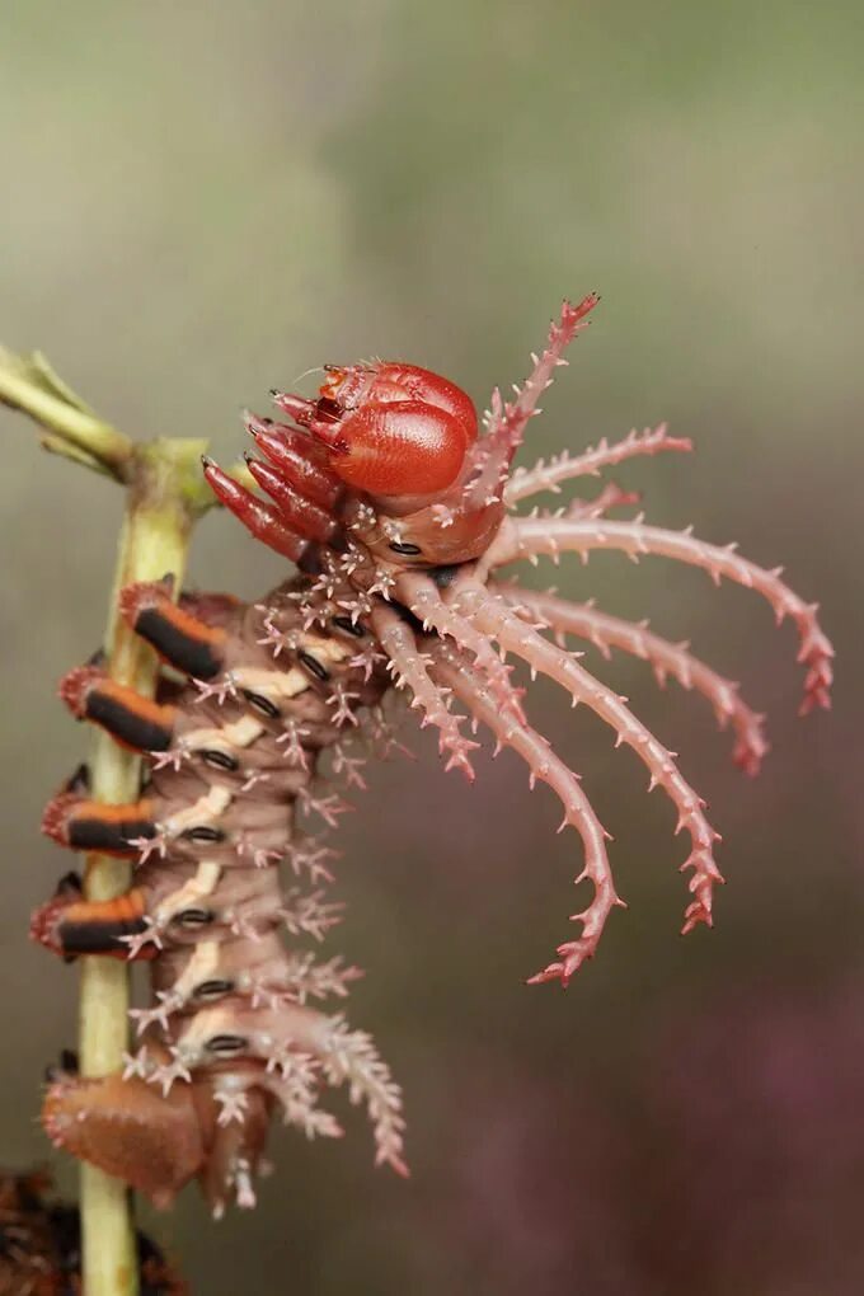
Question: Find the depth of the caterpillar at (305, 728).
[A] 51 mm
[B] 177 mm
[C] 77 mm
[D] 117 mm
Answer: [D]

